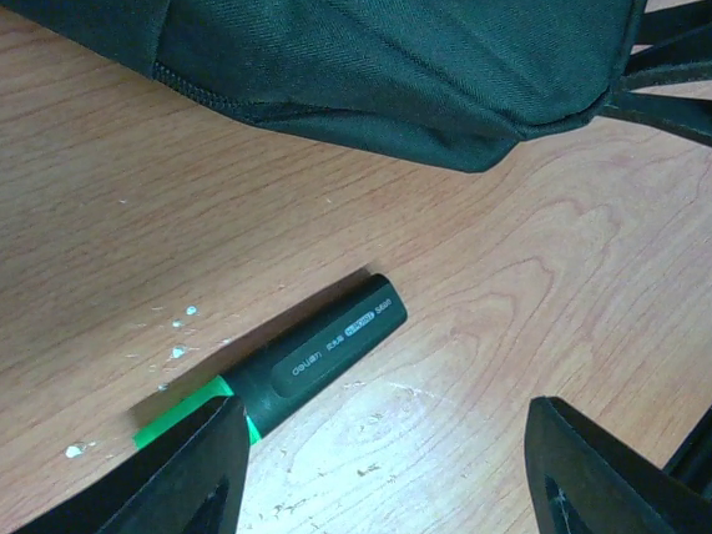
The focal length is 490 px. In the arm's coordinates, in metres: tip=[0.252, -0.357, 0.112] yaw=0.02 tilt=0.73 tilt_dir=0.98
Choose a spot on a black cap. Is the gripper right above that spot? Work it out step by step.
Black cap: at (314, 353)
Where the gripper would land: (276, 381)
Error right in the image ≈ 0.013 m
Error up in the image ≈ 0.009 m
Image right, in the arm's axes = (cos(yaw), sin(yaw)) = (cos(0.02), sin(0.02)) = (1.000, 0.020)
Image up, in the arm's axes = (-sin(yaw), cos(yaw)) = (-0.020, 1.000)
Move = error right * image right + error up * image up = 0.013 * (1.000, 0.020) + 0.009 * (-0.020, 1.000) = (0.013, 0.009) m
Goal = tip + move = (0.252, -0.357) + (0.013, 0.009) = (0.265, -0.348) m
Distance to move = sqrt(0.013^2 + 0.009^2) = 0.016 m
Lined up (within 0.02 m)? 0.016 < 0.02, so yes
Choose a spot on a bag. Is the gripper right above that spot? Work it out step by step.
Bag: at (389, 38)
Where the gripper would land: (276, 381)
Error right in the image ≈ 0.006 m
Error up in the image ≈ 0.090 m
Image right, in the arm's axes = (cos(yaw), sin(yaw)) = (cos(0.02), sin(0.02)) = (1.000, 0.020)
Image up, in the arm's axes = (-sin(yaw), cos(yaw)) = (-0.020, 1.000)
Move = error right * image right + error up * image up = 0.006 * (1.000, 0.020) + 0.090 * (-0.020, 1.000) = (0.004, 0.090) m
Goal = tip + move = (0.252, -0.357) + (0.004, 0.090) = (0.256, -0.267) m
Distance to move = sqrt(0.004^2 + 0.090^2) = 0.090 m
Lined up (within 0.02 m)? 0.090 >= 0.02, so no
